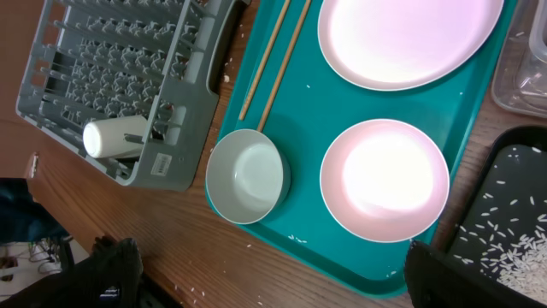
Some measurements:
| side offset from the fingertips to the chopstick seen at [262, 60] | Left: 1.5 cm |
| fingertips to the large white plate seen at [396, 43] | Right: 14.2 cm, up: 5.4 cm, forward: 27.1 cm |
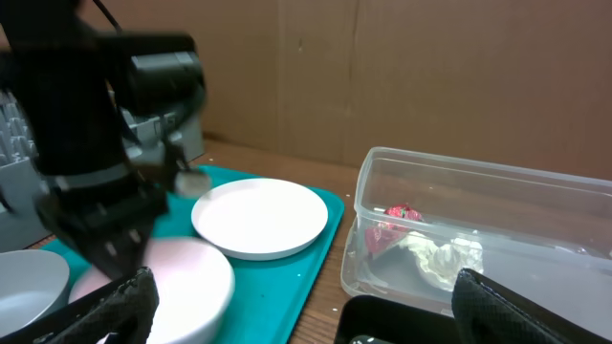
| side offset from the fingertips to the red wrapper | Right: 7.7 cm |
